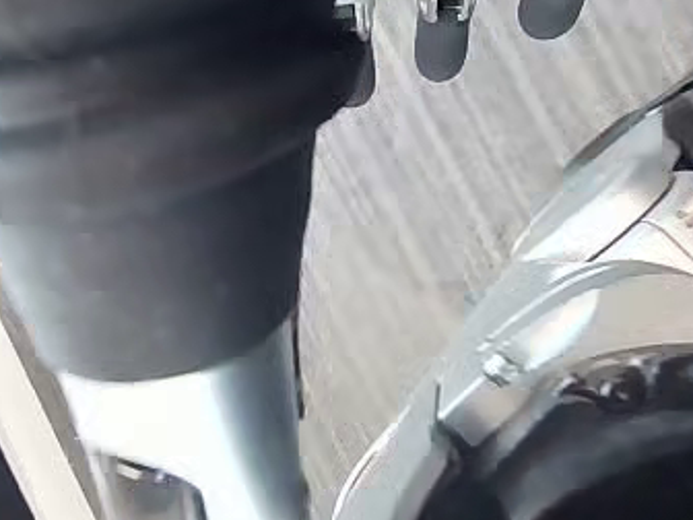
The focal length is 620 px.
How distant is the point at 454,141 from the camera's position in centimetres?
67.5

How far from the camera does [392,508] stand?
0.130m

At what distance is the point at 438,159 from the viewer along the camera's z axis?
2.271ft

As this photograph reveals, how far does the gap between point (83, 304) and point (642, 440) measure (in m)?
0.087

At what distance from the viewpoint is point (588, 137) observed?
0.613 m

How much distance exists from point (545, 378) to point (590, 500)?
72mm

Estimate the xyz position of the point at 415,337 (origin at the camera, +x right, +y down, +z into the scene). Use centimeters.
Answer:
(8.2, 9.3, 78.0)

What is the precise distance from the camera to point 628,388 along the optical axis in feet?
0.530

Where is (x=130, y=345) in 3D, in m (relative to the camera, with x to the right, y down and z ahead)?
(-0.023, 0.009, 0.064)

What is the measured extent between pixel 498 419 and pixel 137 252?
12.5 centimetres

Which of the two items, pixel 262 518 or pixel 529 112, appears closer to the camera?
pixel 262 518

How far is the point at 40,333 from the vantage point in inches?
2.57

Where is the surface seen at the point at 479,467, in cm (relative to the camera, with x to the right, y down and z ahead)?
(2.2, 3.5, 11.3)

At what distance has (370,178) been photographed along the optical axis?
2.421ft

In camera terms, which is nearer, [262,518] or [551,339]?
[262,518]

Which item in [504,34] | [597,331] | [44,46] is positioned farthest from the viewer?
[504,34]

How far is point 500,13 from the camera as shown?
1.994ft

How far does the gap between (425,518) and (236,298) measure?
81mm

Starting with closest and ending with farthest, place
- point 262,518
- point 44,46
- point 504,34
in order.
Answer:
point 44,46 → point 262,518 → point 504,34

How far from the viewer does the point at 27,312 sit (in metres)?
0.065

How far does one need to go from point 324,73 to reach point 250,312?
0.086 ft

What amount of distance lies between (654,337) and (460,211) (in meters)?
0.534

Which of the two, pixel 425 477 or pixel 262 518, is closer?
pixel 262 518
